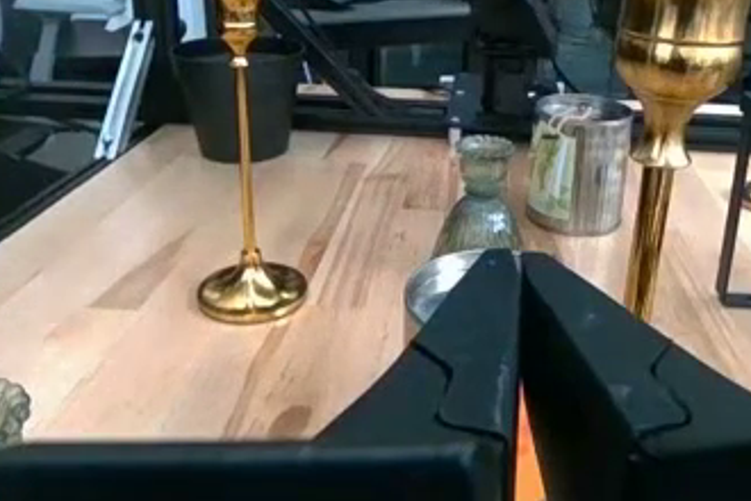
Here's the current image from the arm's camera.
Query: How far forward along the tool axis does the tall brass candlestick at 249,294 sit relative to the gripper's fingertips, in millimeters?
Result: Approx. 295 mm.
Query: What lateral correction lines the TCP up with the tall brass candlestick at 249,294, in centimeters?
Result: Around 14.0 cm to the left.
